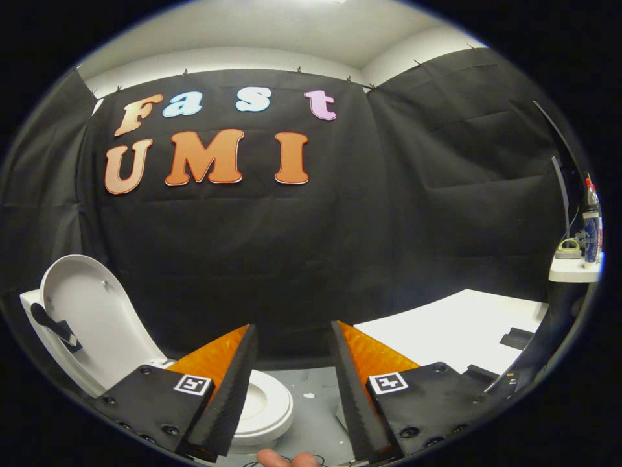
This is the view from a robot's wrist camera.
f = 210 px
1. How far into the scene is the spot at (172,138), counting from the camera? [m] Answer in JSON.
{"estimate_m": 0.892}
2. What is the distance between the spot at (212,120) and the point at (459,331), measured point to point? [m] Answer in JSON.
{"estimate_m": 1.580}
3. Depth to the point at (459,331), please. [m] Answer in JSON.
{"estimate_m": 0.404}
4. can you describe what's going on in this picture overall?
it's a fisheye view from a gripper with two dark, orange-backed fingers, in a space lined with black fabric. colorful letters hang on the back wall, and there's a white toilet with its lid up at the lower left. a white surface sits on the right, with a few bottles on a ledge at the far edge.
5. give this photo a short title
gripper's view of a mock bathroom
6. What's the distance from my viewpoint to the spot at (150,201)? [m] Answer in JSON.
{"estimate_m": 0.892}
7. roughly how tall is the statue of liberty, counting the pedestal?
it's about 93 meters (305 feet) from the ground to the tip of the torch.
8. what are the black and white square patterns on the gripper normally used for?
visual tracking by a camera
